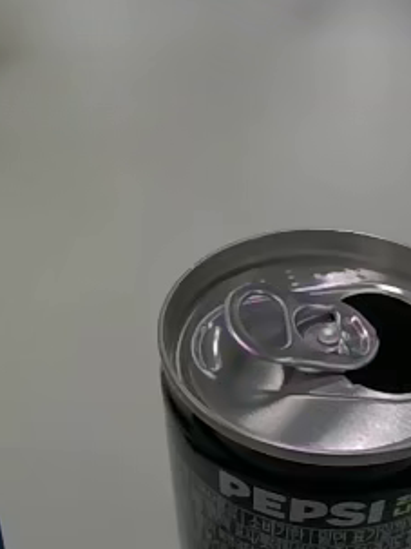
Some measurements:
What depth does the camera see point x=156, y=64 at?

0.478 m.

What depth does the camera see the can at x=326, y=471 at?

0.091 m.

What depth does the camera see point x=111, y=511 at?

0.205 m.

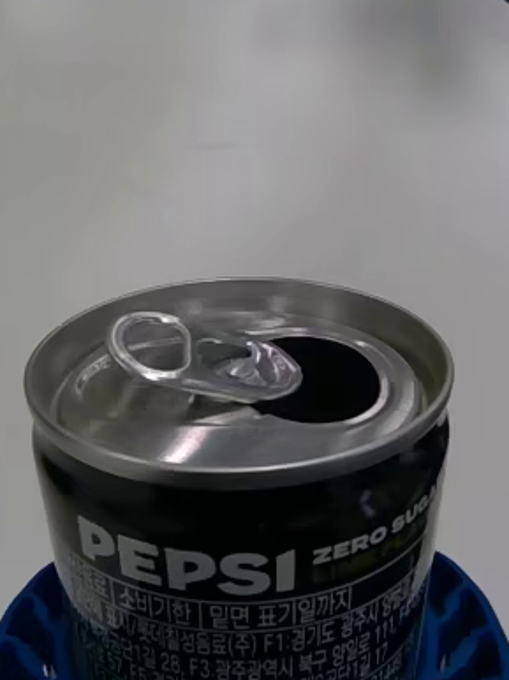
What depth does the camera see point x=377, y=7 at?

0.631 m.

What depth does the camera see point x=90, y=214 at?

0.336 m.

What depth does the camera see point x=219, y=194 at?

0.373 m.

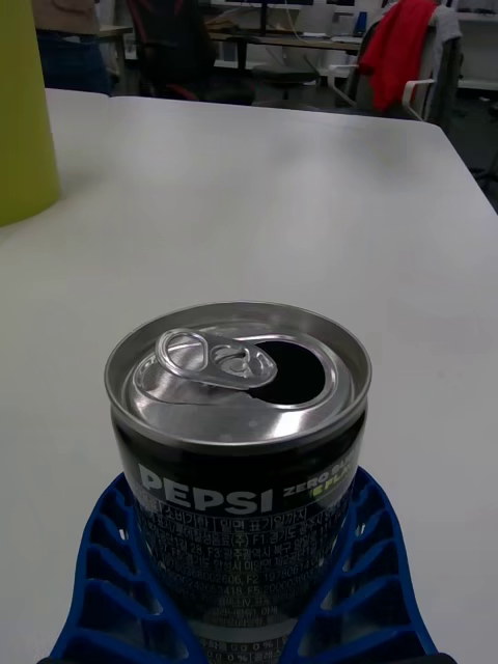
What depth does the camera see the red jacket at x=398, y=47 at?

2.141 m.

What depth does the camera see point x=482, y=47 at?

4.475 m.

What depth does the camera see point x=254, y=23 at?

3.230 m.

